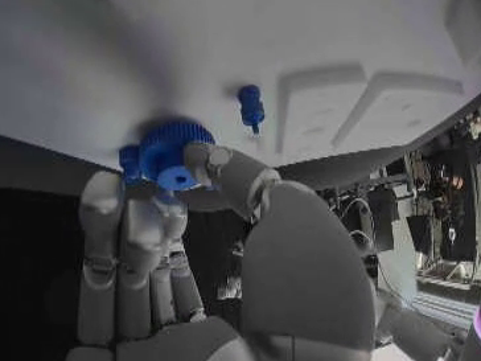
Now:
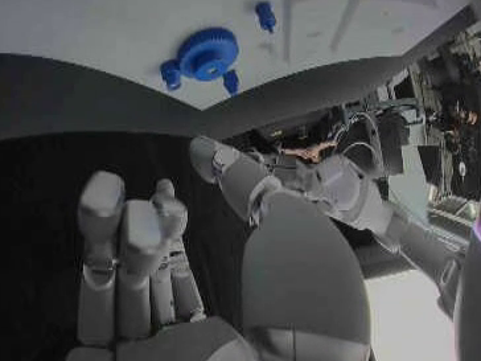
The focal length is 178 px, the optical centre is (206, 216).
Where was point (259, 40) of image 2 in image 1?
[242, 134]
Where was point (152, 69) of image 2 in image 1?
[108, 152]
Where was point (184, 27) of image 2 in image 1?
[139, 113]
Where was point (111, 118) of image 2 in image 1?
[79, 188]
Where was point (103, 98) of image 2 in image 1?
[63, 172]
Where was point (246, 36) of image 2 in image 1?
[225, 128]
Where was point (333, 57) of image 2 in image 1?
[334, 150]
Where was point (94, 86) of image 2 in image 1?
[49, 160]
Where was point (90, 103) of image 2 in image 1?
[50, 174]
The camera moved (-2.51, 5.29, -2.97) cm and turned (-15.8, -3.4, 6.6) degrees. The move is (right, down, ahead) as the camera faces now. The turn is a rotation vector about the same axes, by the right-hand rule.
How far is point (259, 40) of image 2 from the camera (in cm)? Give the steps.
Same point in image 1: (242, 134)
Lens distortion: too large to triangulate
Depth ≈ 14.9 cm
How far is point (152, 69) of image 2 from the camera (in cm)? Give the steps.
Same point in image 1: (108, 152)
Lens distortion: too large to triangulate
Depth ≈ 15.7 cm
